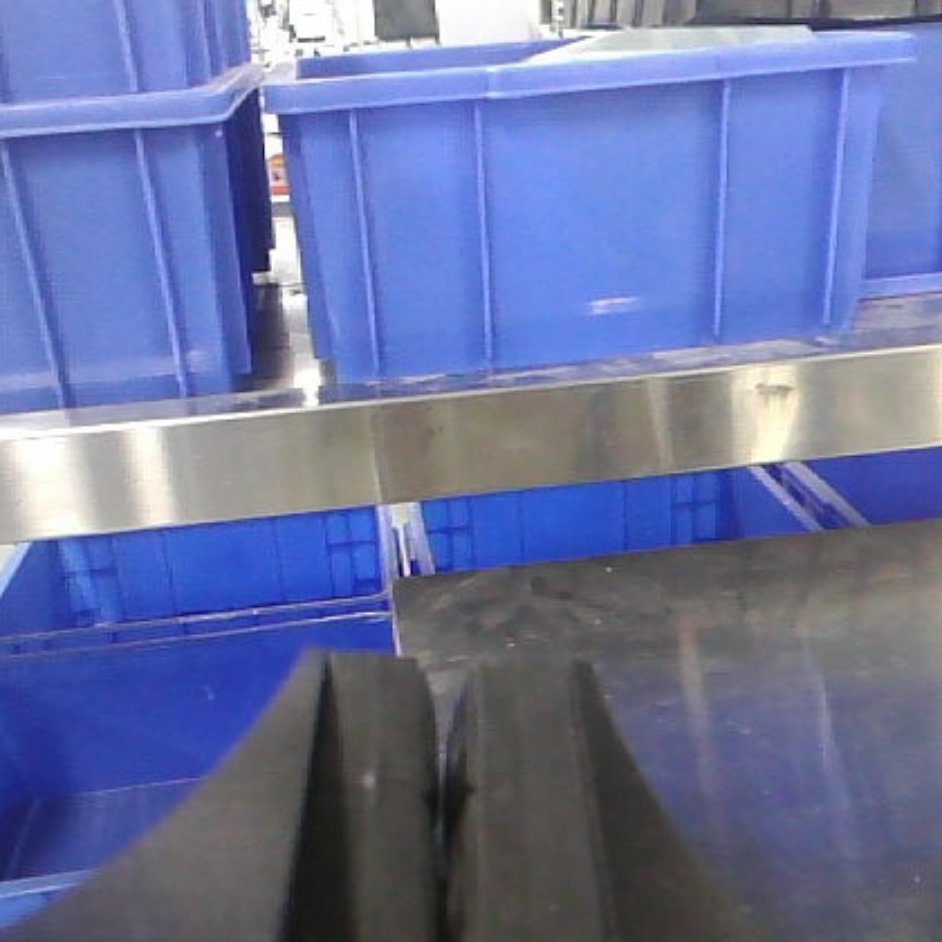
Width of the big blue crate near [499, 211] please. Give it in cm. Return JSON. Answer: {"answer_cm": 16.1}
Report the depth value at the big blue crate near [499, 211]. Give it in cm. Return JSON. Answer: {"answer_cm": 61.4}
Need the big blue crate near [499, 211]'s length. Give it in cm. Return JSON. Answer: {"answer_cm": 32.1}
